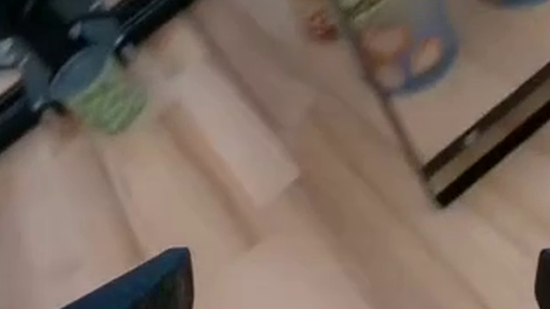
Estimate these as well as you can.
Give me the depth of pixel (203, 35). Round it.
0.59 meters

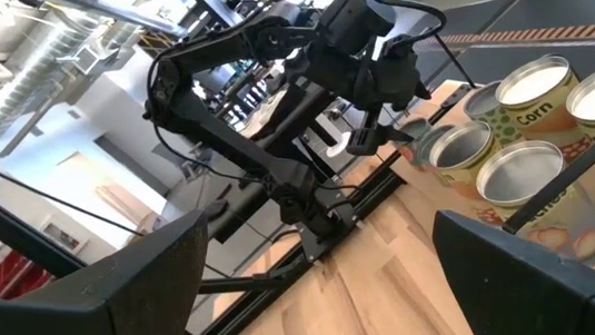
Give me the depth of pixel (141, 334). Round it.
0.07 meters

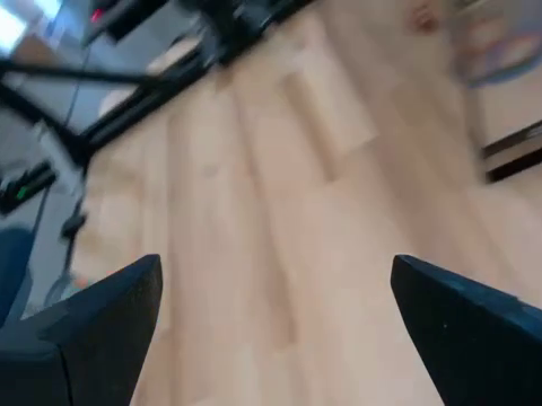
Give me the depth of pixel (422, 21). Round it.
0.34 meters

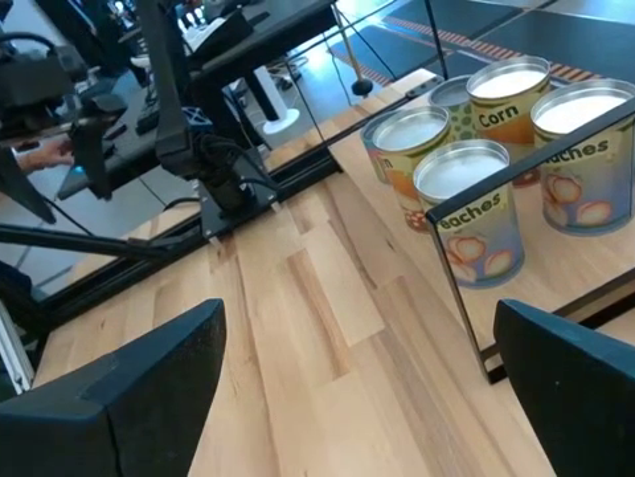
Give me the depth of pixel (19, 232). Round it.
0.58 meters

